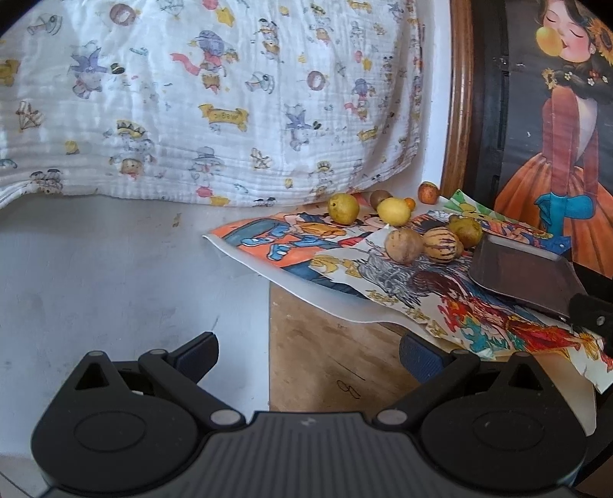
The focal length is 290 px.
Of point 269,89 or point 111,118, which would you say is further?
point 269,89

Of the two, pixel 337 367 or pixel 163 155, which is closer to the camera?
pixel 163 155

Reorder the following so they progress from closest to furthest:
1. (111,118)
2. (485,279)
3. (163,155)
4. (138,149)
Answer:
(111,118) → (138,149) → (163,155) → (485,279)

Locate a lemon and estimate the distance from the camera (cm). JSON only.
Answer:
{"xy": [393, 211], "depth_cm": 48.3}

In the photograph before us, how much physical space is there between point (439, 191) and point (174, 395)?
93.3 cm

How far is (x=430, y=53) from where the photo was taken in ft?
2.145

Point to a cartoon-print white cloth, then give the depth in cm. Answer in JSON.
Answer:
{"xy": [192, 96], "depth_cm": 27.4}

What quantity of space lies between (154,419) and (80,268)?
12.76 inches

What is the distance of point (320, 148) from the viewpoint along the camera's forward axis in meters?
0.439

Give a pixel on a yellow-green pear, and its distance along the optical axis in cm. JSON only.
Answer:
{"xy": [343, 208], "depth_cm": 45.1}

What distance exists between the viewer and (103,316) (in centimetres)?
30.6

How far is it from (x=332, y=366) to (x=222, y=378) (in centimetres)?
22.6

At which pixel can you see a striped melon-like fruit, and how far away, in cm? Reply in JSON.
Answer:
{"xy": [441, 244], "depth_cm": 34.0}

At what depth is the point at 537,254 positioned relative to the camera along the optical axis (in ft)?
1.416

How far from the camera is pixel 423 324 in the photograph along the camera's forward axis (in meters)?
0.210

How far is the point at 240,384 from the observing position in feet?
1.834

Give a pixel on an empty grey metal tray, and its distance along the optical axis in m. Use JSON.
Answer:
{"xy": [525, 274], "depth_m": 0.350}

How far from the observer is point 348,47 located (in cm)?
39.4

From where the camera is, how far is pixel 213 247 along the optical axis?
0.404 meters

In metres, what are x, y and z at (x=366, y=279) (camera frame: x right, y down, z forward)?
(0.055, 0.014, 0.268)

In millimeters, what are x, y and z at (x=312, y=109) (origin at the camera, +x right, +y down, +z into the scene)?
(7, -244, 398)

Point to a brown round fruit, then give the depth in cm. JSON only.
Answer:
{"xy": [403, 246], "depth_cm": 32.6}

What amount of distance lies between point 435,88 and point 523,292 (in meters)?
0.748
